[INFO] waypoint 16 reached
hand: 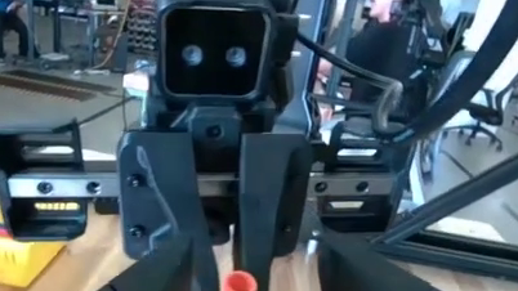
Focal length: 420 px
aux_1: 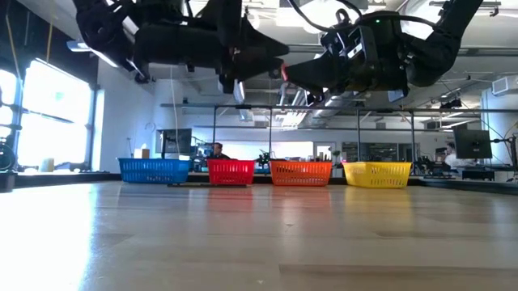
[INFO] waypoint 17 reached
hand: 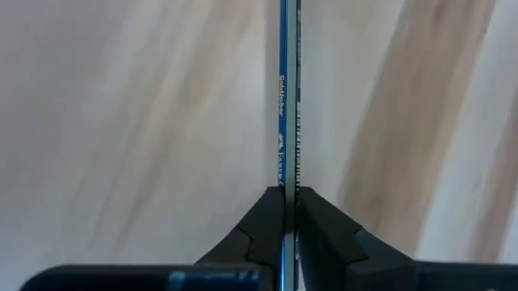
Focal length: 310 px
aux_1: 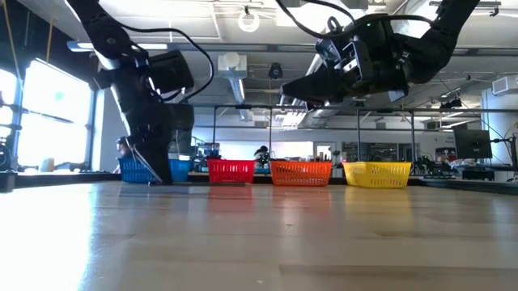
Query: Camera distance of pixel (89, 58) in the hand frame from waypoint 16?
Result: 5354 millimeters
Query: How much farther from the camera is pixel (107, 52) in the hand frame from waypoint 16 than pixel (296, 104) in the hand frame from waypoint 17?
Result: 5269 millimeters
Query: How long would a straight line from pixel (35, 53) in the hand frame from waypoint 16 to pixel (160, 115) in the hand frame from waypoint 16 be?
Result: 5743 millimeters
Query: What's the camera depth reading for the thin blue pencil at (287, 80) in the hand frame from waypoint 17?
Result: 118 millimeters
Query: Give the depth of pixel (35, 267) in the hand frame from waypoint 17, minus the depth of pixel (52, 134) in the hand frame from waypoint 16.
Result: -66 millimeters
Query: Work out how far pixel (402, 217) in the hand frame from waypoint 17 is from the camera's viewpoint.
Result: 131 millimeters
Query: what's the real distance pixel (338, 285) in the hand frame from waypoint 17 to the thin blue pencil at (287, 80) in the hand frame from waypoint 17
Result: 77 millimeters
